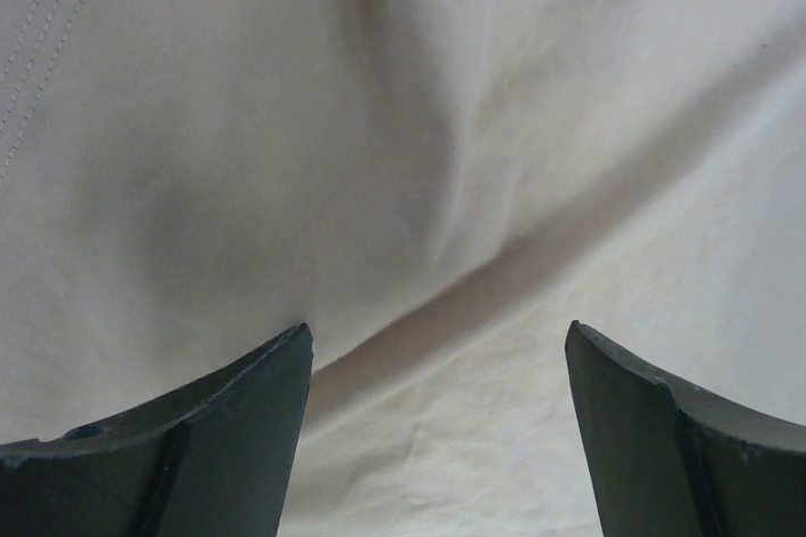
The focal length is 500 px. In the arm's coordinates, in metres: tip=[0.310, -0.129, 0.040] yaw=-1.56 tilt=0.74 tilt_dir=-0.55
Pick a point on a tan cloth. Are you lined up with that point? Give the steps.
Tan cloth: pixel (436, 176)
Going straight down, the gripper lands at: (401, 306)
Offset right in the picture ≈ 0.012 m
Offset up in the picture ≈ 0.045 m
Picture right, in the arm's axes = (cos(yaw), sin(yaw)) = (cos(-1.56), sin(-1.56)) = (0.011, -1.000)
Picture up, in the arm's axes = (-sin(yaw), cos(yaw)) = (1.000, 0.011)
Move = offset right × picture right + offset up × picture up = 0.012 × (0.011, -1.000) + 0.045 × (1.000, 0.011) = (0.045, -0.012) m
New position = tip + move = (0.310, -0.129) + (0.045, -0.012) = (0.355, -0.141) m
Length of the move = √(0.045² + (-0.012)²) = 0.047 m
Lined up (within 0.02 m)? 0.047 ≥ 0.02, so no
